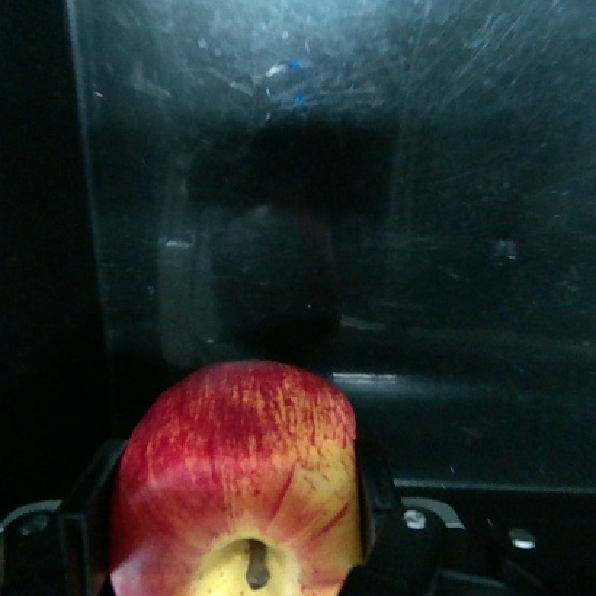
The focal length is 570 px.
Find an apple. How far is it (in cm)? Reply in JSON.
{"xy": [236, 502], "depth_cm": 12.9}
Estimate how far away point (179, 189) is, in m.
0.200
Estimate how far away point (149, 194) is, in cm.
20.1
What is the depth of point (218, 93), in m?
0.187
